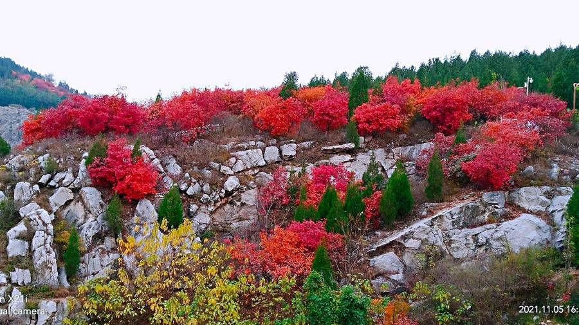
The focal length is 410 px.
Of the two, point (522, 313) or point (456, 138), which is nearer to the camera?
point (522, 313)

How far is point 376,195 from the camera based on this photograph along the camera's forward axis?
81.7ft

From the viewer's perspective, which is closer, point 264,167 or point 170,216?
point 170,216

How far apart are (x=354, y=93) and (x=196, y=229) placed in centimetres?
1754

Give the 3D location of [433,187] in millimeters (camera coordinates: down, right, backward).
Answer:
(1518, 8740, -25062)

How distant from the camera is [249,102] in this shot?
35250 mm

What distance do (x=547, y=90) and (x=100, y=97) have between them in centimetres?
4030

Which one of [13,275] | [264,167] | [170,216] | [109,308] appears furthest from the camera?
[264,167]

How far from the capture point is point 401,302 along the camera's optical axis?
1603 centimetres

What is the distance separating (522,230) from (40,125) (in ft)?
112

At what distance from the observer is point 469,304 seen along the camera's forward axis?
15.1m

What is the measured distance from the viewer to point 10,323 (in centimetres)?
1864

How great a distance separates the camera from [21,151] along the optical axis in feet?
98.0

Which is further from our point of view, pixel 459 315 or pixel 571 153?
pixel 571 153

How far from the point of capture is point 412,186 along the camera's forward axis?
27.8 metres

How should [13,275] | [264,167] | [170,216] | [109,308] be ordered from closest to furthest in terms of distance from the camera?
1. [109,308]
2. [13,275]
3. [170,216]
4. [264,167]

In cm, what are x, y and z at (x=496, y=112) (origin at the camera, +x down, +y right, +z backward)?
(-393, 1642, -3288)

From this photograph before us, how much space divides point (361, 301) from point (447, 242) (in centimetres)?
1077

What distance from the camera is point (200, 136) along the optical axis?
32.8 metres

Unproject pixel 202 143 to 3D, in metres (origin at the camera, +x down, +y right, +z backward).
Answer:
(-1.43, -6.61, -31.66)

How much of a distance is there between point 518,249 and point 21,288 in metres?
24.6

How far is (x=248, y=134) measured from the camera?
110 feet

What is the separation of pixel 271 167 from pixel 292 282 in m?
16.7
